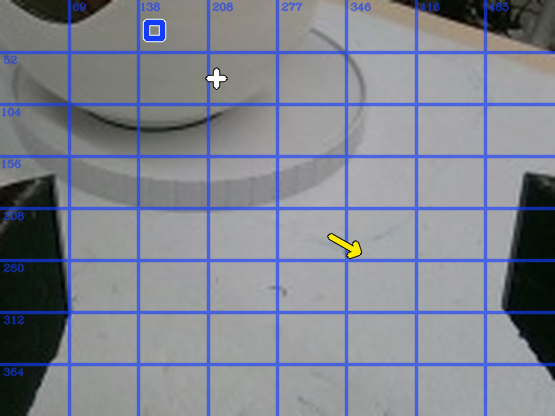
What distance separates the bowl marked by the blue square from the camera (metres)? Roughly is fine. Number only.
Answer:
0.21
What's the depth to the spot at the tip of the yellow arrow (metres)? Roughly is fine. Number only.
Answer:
0.24
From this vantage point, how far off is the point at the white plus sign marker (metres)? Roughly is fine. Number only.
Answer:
0.24
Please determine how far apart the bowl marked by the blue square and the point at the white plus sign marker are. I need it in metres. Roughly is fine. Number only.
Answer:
0.03
